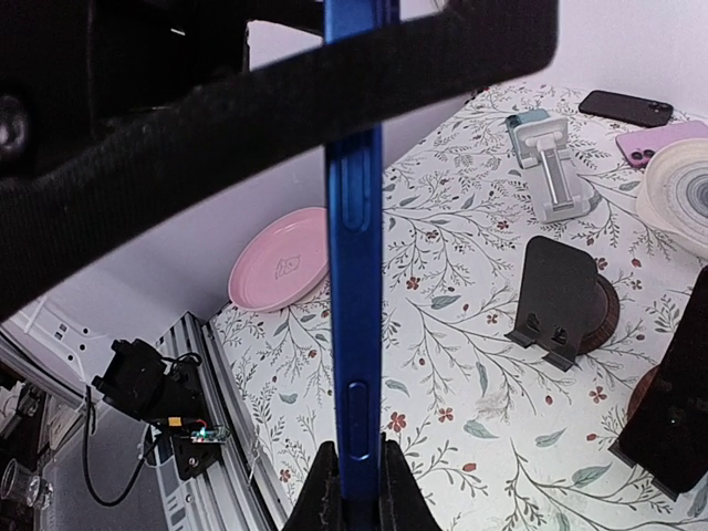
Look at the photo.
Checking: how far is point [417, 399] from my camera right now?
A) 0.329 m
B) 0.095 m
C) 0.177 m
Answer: A) 0.329 m
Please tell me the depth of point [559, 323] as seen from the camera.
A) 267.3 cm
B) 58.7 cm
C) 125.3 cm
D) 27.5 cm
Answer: D) 27.5 cm
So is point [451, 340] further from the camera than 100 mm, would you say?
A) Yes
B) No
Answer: A) Yes
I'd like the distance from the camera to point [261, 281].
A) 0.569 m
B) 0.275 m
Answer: A) 0.569 m
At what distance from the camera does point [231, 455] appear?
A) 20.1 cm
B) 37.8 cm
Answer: B) 37.8 cm
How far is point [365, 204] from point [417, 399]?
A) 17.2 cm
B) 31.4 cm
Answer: B) 31.4 cm
